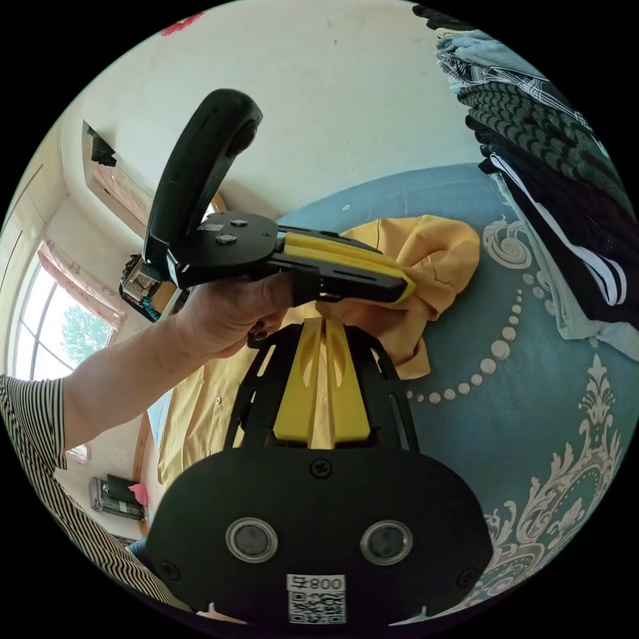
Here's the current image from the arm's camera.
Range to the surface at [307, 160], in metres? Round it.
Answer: 0.46 metres.
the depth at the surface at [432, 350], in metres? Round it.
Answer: Approximately 0.18 metres.
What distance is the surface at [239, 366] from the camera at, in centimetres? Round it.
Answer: The depth is 32 centimetres.
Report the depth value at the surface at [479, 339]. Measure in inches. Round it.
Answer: It's roughly 6 inches from the lens.
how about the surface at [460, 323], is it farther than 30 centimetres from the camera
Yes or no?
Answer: No
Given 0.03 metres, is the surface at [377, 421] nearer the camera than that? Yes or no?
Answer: No
